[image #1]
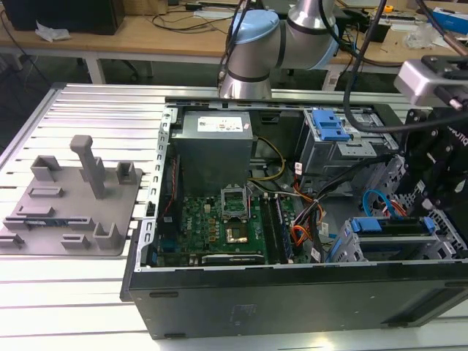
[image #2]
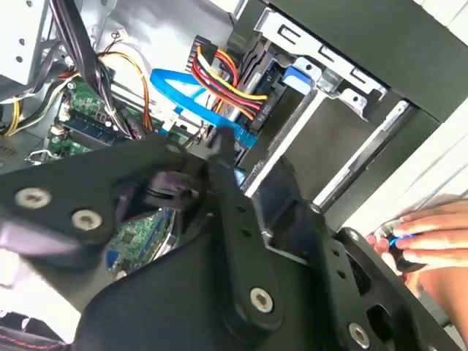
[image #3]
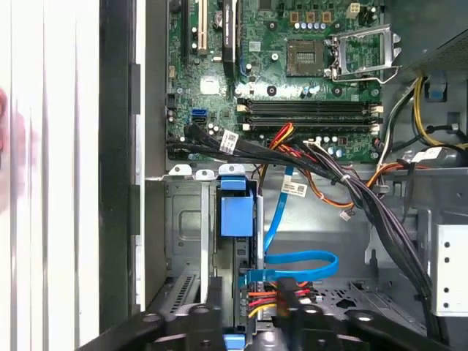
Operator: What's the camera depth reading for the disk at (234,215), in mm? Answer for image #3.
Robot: 192
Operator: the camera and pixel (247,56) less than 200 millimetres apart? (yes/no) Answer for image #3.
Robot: No.
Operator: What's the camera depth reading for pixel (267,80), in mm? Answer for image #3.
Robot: 331
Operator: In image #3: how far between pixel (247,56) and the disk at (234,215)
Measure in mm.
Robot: 216
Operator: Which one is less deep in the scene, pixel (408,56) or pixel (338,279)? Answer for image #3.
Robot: pixel (408,56)
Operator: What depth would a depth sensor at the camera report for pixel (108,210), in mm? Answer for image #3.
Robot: 177
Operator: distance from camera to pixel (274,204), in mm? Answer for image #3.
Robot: 350
